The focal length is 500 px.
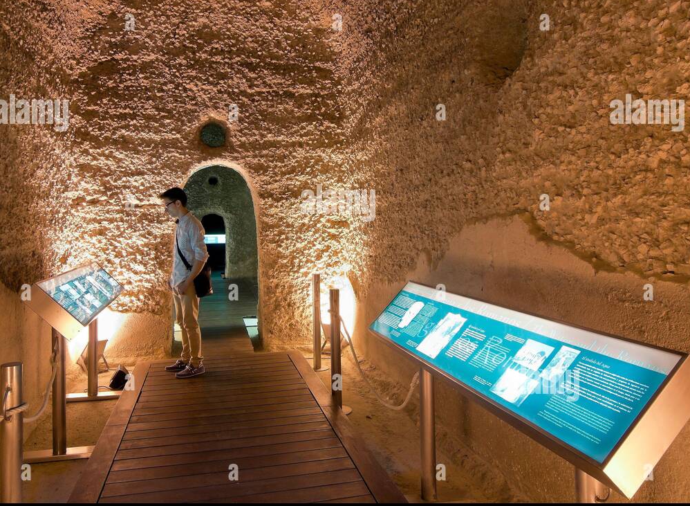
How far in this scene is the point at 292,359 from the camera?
5.87 metres

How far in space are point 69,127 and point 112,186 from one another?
0.79 m

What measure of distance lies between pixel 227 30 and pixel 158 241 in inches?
109

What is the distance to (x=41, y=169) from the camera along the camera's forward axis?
475cm

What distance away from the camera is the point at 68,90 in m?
5.65

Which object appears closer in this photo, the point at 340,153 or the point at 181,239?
the point at 181,239

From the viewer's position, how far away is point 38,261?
4591 mm

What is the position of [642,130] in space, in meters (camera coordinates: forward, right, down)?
(2.31, 1.36, -0.56)

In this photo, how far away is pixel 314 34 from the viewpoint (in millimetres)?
6424

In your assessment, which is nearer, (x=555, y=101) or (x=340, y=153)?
(x=555, y=101)

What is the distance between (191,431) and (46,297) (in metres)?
1.48

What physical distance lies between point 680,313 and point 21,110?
4.90m

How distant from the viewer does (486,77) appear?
11.9 ft

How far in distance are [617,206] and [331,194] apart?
443 centimetres

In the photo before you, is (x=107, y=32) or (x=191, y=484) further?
(x=107, y=32)

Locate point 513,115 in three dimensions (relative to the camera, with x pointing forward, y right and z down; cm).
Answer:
(324, 109, -89)

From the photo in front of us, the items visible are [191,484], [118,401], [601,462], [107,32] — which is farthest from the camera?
[107,32]

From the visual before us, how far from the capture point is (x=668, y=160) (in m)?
2.20

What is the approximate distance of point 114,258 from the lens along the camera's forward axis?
6006 mm

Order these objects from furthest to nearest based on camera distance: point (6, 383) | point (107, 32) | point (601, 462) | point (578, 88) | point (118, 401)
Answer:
point (107, 32)
point (118, 401)
point (578, 88)
point (6, 383)
point (601, 462)

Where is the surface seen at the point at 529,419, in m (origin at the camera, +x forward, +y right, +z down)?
(1.96, 0.70, 0.64)

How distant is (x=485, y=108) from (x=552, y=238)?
3.70ft

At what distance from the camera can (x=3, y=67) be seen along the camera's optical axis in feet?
12.6
